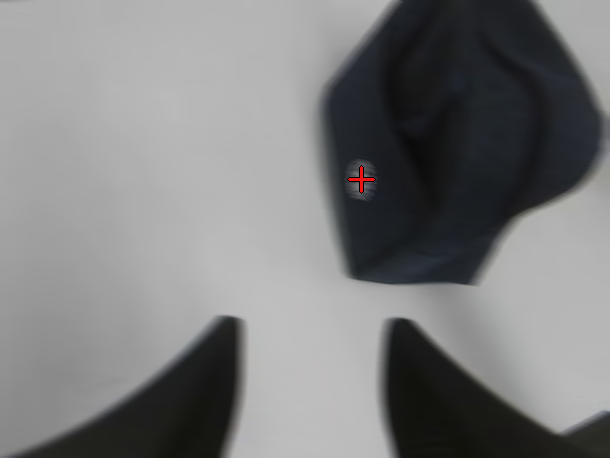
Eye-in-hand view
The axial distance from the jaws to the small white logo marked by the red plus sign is 10.5 inches.
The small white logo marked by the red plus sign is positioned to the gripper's right.
